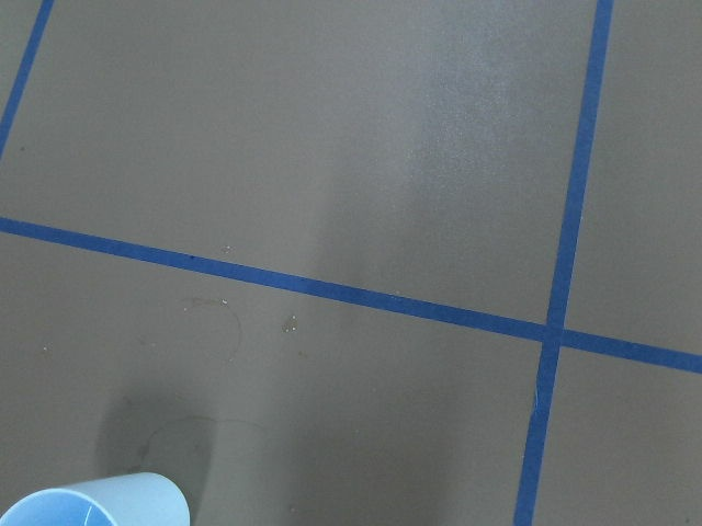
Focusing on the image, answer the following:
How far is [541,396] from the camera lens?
0.288 metres

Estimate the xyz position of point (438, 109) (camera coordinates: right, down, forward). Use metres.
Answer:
(0.056, -0.098, 0.324)

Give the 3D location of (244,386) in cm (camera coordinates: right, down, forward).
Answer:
(-6.6, 7.7, 31.2)

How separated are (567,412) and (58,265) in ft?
1.104

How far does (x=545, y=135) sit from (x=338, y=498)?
0.824 feet

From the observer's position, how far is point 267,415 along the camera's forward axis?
30.7 centimetres

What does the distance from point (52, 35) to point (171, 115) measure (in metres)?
0.122

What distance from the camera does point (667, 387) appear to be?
280 mm

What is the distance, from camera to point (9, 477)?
0.324 m

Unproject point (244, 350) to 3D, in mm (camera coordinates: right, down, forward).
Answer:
(-67, 56, 316)

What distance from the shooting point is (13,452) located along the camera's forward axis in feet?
1.070

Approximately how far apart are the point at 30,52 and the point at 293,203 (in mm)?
240

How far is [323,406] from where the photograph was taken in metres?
0.304

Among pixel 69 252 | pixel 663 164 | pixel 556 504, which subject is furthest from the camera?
pixel 69 252

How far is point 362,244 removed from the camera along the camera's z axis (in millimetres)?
317

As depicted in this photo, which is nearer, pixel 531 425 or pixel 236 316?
pixel 531 425

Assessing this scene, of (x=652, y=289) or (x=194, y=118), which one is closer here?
(x=652, y=289)

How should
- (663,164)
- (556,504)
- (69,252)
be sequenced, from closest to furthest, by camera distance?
1. (556,504)
2. (663,164)
3. (69,252)

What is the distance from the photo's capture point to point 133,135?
0.352 meters

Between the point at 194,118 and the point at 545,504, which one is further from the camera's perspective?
the point at 194,118

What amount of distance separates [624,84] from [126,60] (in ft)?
1.100

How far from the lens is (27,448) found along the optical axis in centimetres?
32.5

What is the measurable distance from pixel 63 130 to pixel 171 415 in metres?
0.216
